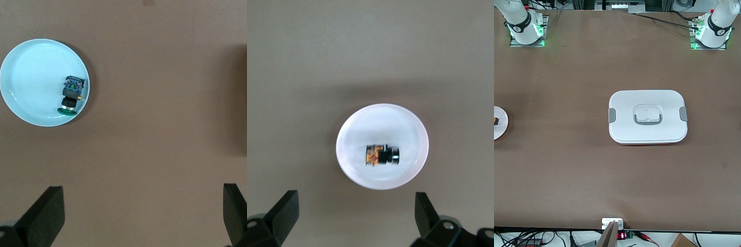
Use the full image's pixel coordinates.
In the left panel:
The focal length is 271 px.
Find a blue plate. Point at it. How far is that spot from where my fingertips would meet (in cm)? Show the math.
Where the fingertips would meet: pixel (145, 189), depth ≈ 16.4 cm
Blue plate: pixel (21, 90), depth ≈ 57.1 cm
Forward = object depth − fingertip depth = 57.1 − 16.4 = 40.7 cm
Right of the fingertips ≈ -29.0 cm
Down from the fingertips ≈ -5.4 cm
Distance = √(forward² + right² + down²) = √(40.7² + (-29.0)² + (-5.4)²) = 50.3 cm
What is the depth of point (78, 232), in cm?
64.0
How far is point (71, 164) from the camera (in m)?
0.610
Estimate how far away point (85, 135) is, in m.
0.599
